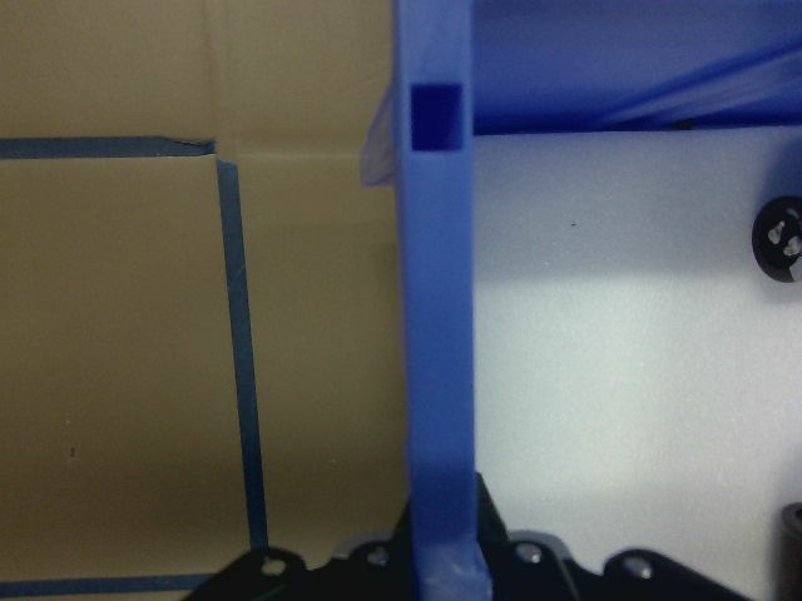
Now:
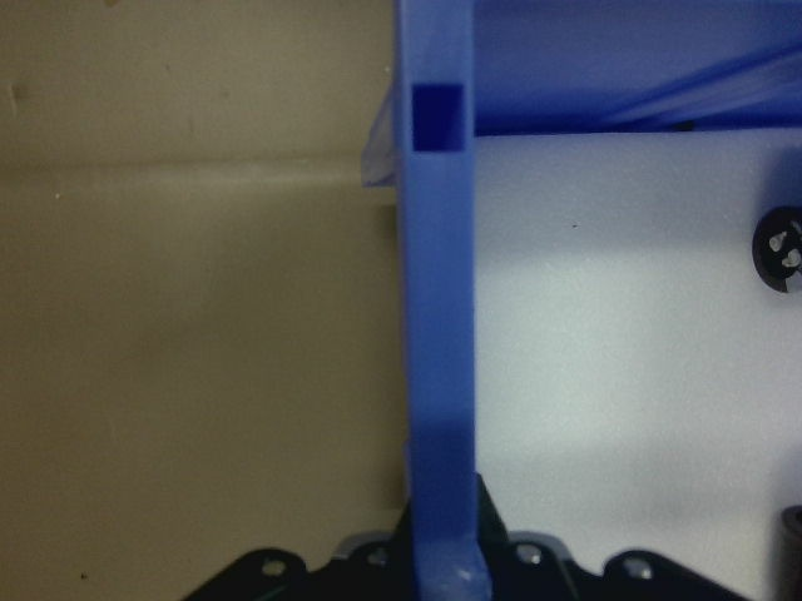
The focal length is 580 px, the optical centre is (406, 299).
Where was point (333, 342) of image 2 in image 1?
out of view
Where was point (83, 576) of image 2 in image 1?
out of view
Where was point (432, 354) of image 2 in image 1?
moved
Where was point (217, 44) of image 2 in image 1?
out of view
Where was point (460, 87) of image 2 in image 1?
moved
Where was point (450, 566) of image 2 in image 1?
moved
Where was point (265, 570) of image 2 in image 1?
on the gripper
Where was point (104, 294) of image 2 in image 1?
out of view
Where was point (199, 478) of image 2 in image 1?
out of view
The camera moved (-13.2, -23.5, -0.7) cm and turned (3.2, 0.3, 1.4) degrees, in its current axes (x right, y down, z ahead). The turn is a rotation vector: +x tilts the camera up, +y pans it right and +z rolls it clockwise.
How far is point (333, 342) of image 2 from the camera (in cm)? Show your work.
Match in image 1: out of view, so can't triangulate
Depth ≈ 26.6 cm
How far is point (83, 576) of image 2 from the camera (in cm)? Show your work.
Match in image 1: out of view, so can't triangulate
Depth ≈ 27.8 cm
